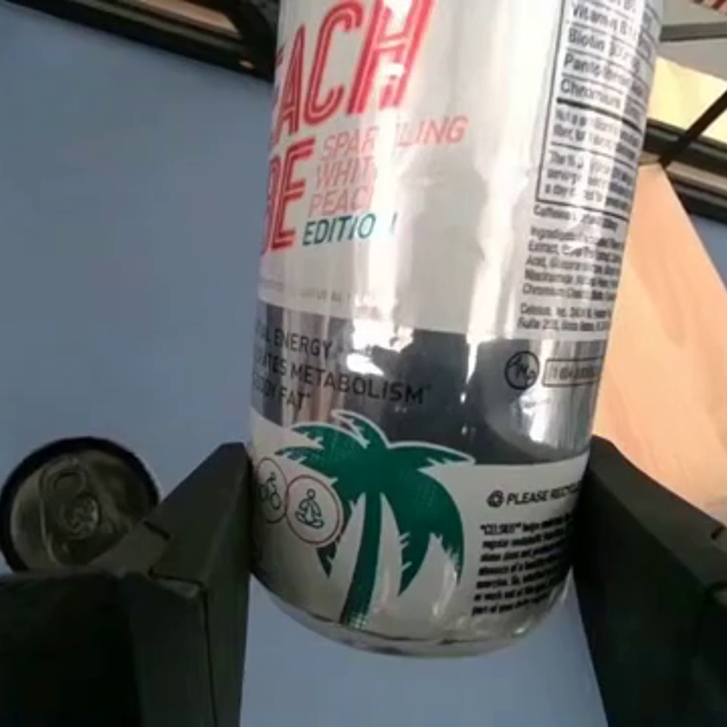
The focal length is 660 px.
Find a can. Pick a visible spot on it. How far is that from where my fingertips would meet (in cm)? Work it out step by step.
Where the fingertips would meet: at (421, 479), depth: about 10.9 cm
Can: at (461, 114), depth: about 7.6 cm
Ahead = object depth - fingertip depth = 7.6 - 10.9 = -3.3 cm
Right of the fingertips: about 0.1 cm
Down from the fingertips: about -4.8 cm
Straight-line distance = sqrt(ahead^2 + right^2 + down^2) = sqrt((-3.3)^2 + 0.1^2 + (-4.8)^2) = 5.8 cm
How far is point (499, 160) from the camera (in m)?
0.076
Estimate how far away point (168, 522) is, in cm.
7.6
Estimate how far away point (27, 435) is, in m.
0.363
